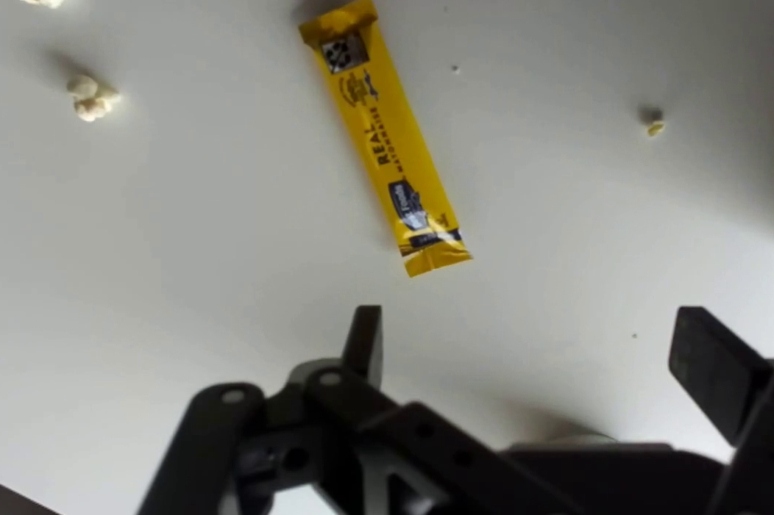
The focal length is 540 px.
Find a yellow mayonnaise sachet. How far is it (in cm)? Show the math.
Position in the image: (388, 143)
Endpoints: (356, 151), (418, 127)
Apparent size = √((418 - 356)² + (151 - 127)²) = 66 px
True size ≈ 2.5 cm
Distance = focal length · true size / apparent size = 540 · 2.5 / 66 = 20.5 cm
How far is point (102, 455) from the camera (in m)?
0.345
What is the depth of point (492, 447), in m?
0.303
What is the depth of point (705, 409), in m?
0.142
